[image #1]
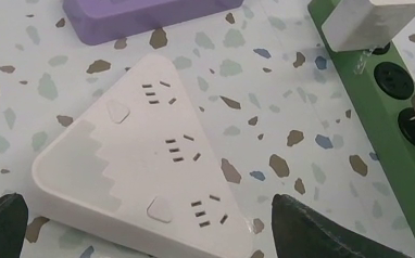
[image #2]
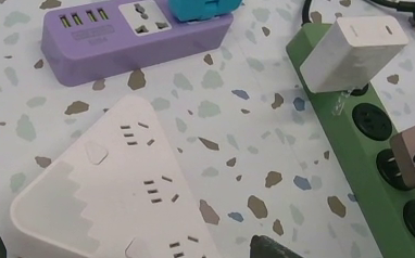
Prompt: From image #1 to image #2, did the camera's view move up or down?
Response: up

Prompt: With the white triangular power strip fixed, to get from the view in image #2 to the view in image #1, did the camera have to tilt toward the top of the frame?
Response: no

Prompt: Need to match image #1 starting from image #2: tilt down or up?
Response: down

